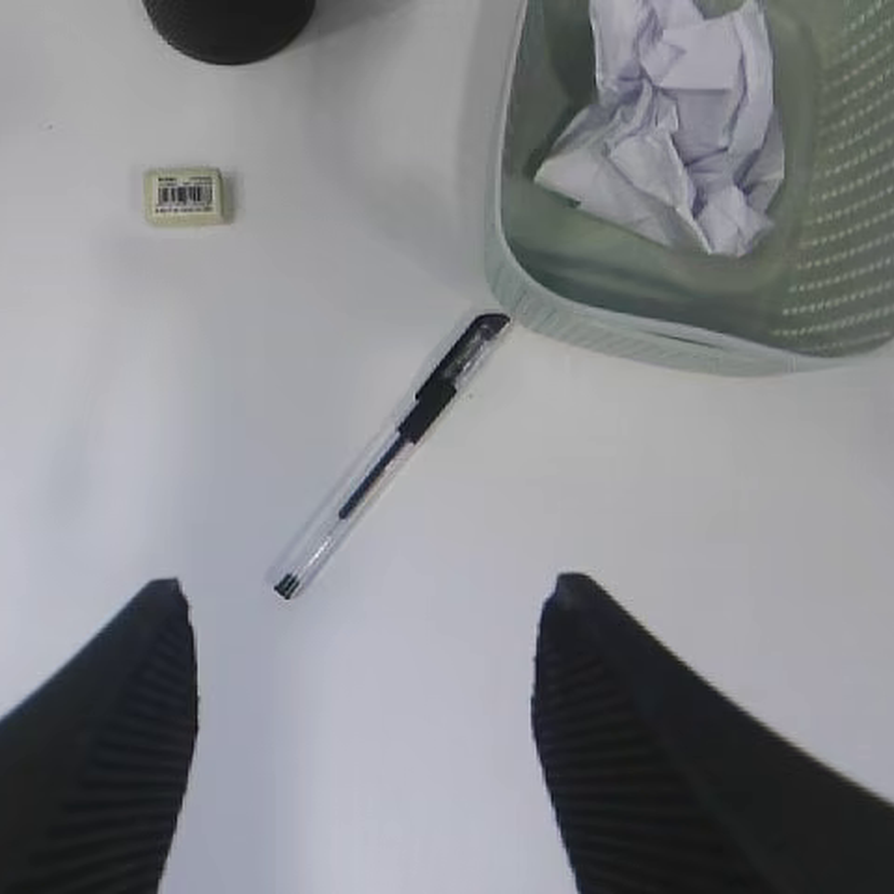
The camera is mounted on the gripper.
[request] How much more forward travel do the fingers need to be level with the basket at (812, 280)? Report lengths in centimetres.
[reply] 26.7 centimetres
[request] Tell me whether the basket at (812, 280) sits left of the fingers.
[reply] nope
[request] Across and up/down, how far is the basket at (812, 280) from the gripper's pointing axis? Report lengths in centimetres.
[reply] right by 19.4 centimetres; down by 3.6 centimetres
